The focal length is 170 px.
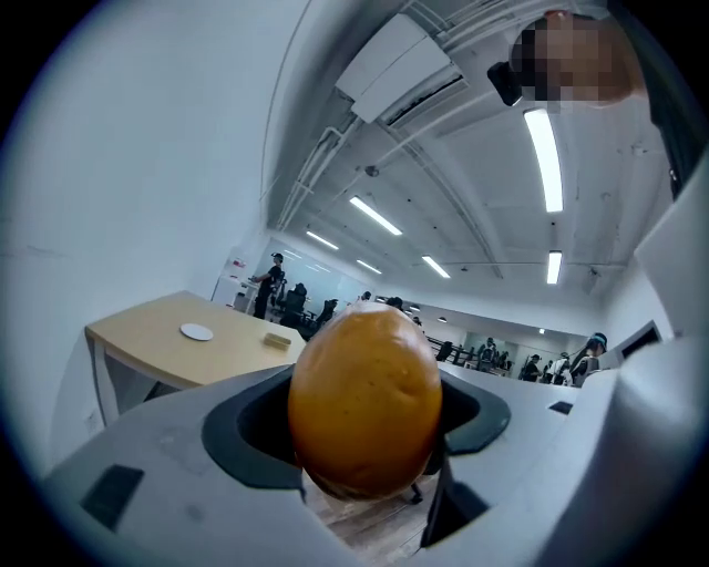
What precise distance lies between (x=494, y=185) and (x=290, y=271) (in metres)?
5.481

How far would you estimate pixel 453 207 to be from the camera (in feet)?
8.190

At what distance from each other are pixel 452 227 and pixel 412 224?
37.14 inches

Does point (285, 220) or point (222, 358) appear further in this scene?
point (285, 220)

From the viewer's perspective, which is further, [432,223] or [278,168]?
[432,223]

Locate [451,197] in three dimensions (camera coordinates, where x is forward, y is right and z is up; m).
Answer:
(2.336, 1.529, 1.391)

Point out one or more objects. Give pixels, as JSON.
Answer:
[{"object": "plate", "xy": [196, 330]}, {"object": "orange food", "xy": [366, 401]}]

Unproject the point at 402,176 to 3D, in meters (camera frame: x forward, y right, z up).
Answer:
(2.570, 0.791, 1.855)

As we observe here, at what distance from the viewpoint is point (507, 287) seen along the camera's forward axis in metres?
3.742

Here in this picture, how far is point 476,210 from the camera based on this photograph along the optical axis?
241.8 cm

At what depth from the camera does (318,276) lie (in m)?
5.606

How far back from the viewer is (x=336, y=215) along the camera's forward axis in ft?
16.092

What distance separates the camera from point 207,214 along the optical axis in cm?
86.2

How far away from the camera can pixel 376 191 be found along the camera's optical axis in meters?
3.215

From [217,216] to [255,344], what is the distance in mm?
1057

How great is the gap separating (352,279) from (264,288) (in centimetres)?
328.1

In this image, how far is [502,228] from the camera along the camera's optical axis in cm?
247.6

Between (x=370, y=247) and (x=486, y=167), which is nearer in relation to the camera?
(x=486, y=167)
